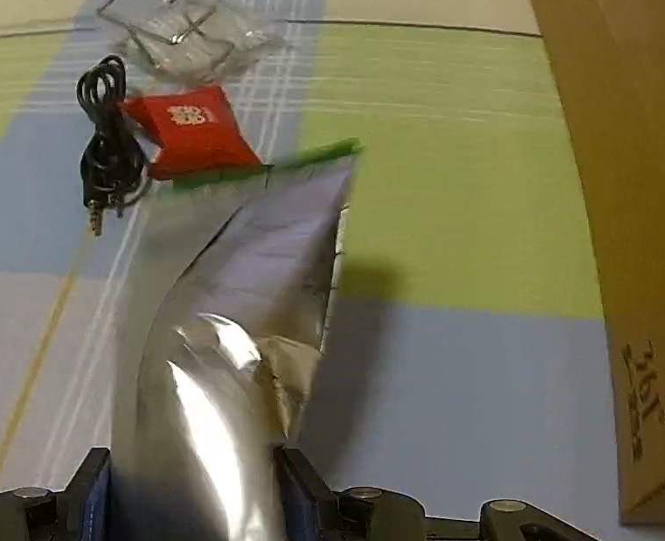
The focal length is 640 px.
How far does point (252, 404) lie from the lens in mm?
104

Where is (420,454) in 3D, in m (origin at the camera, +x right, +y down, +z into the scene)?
(0.028, 0.055, 0.194)

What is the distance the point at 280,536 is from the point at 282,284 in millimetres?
44

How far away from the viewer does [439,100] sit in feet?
0.96

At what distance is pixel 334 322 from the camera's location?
0.22 m

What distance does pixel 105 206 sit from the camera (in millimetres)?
255

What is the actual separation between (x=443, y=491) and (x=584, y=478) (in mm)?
46

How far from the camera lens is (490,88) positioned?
0.30 metres

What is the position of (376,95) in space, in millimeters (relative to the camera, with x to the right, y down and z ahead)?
(22, -80, 294)

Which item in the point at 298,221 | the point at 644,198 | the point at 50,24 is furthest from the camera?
the point at 50,24

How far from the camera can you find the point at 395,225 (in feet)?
0.81

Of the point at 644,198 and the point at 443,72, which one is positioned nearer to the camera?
the point at 644,198

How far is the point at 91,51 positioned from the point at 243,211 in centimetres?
24.4

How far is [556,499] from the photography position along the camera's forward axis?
0.18 meters

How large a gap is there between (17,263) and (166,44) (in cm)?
14.0

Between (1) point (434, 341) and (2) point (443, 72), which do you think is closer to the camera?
(1) point (434, 341)

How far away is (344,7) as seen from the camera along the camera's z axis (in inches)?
13.36

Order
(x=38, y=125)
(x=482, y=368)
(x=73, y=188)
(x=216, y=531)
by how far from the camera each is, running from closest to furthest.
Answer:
(x=216, y=531) < (x=482, y=368) < (x=73, y=188) < (x=38, y=125)

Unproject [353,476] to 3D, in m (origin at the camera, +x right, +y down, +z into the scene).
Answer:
(0.008, 0.061, 0.190)

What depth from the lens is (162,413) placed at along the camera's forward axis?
104 millimetres

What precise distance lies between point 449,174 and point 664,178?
107 millimetres

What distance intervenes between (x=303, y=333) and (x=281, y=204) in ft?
0.11
